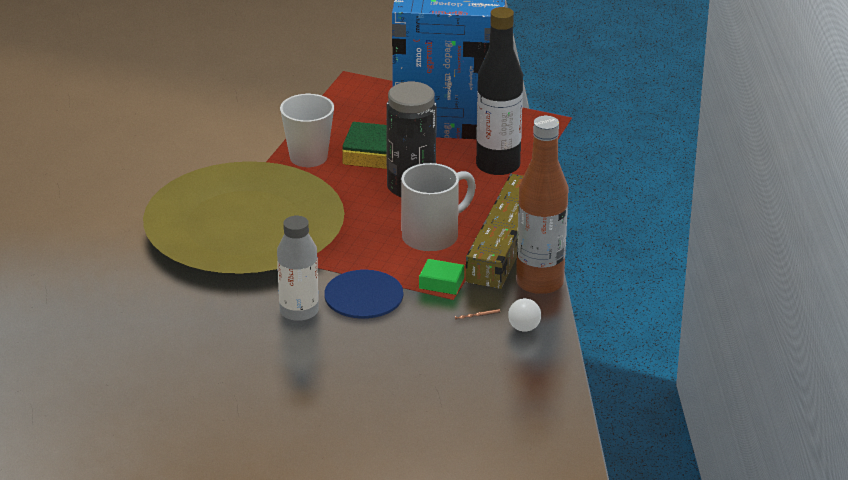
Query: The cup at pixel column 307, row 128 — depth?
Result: 9.6 ft from the camera.
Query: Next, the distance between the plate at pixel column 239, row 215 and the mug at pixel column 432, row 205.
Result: Straight line: 0.9 ft.
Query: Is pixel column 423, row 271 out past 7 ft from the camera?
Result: Yes.
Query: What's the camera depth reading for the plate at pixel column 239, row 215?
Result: The plate at pixel column 239, row 215 sits about 9.4 ft away.
